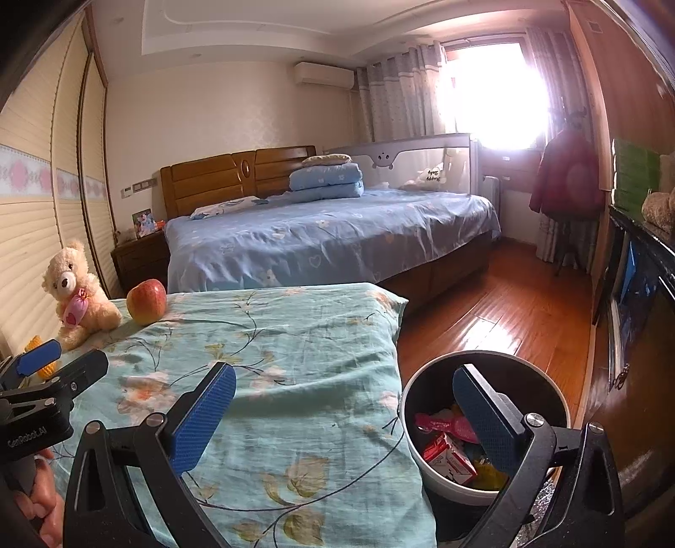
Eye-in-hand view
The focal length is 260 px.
**Compute the depth of the small red-and-white carton located at (449, 456) in camera coordinates. Tell me briefly.**
179 mm, roughly.

**Give me the range from the camera to the surface at (206, 334). Tell me briefly.**
363 mm, roughly.

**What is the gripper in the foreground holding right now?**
Nothing, it's empty

**Measure how far the surface at (439, 454) and the small red-and-white carton located at (449, 456) are from each other. Tell me briefly.**
9 mm or so.

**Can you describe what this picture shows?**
A bedroom with a large bed, a wooden floor and a bright window, seen past open gripper jaws, with a teddy bear and an apple on a flowered cloth and a bin of rubbish nearby.

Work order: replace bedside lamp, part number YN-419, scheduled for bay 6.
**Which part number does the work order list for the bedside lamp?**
The part number listed is YN-419.

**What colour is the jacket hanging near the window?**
Dark red

**Farther one, the pink wrapper located at (443, 423) or the surface at (165, 122)? Tell me briefly.**
It would be the surface at (165, 122).

